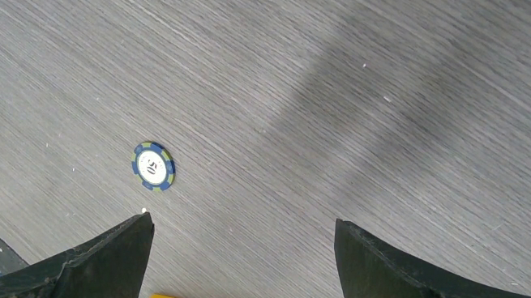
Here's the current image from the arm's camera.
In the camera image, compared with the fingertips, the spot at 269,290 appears lower.
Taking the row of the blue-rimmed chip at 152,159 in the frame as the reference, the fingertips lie below it.
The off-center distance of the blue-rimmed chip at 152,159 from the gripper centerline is 7.2 centimeters left.
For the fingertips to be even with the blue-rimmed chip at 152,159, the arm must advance 10.5 centimeters.
